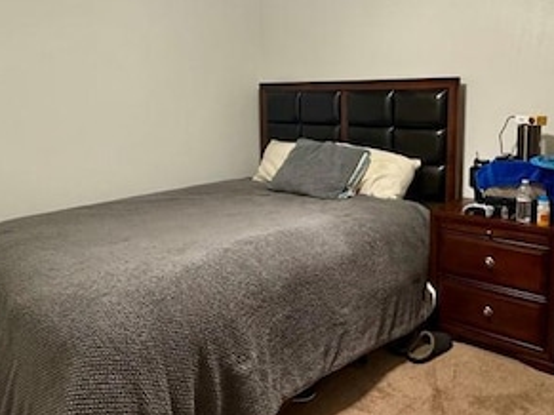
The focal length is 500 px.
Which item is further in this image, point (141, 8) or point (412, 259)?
point (141, 8)

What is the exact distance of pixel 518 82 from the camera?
2450 mm

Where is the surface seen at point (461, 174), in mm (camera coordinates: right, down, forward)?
(1082, -198, 2749)

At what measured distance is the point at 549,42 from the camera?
90.9 inches

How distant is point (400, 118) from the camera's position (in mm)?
2878

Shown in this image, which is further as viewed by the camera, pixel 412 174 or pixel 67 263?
pixel 412 174

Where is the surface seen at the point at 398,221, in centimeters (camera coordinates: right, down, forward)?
(60, 6, 233)

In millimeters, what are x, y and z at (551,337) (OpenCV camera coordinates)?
(1216, 567, 2100)

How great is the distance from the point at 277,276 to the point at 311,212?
2.05 ft

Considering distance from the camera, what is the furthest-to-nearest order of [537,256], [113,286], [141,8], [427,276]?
[141,8]
[427,276]
[537,256]
[113,286]

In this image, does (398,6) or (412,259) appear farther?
(398,6)

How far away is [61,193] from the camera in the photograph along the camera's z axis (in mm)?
2934

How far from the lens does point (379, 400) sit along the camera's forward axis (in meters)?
2.07

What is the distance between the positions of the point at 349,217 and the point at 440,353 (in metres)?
0.80

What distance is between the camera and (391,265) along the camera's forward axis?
2196 millimetres

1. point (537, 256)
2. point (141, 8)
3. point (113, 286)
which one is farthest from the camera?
point (141, 8)

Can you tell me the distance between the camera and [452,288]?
2.38 meters

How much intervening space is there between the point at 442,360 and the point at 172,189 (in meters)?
1.98

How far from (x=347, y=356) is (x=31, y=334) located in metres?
1.11

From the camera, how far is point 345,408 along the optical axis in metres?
2.05

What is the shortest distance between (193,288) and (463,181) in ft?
6.02

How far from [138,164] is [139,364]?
6.64 ft

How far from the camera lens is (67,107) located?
2876mm
